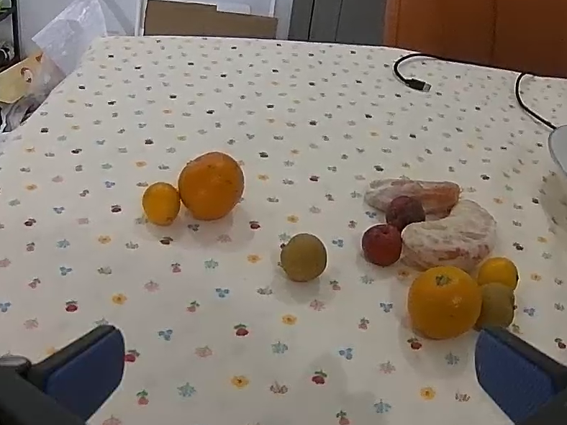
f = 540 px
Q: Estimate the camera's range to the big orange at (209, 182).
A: Approximately 31.5 centimeters
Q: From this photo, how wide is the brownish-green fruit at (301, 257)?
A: Approximately 2.6 centimeters
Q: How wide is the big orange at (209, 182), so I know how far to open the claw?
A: Approximately 4.1 centimeters
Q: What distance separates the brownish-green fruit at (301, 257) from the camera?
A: Approximately 29.0 centimeters
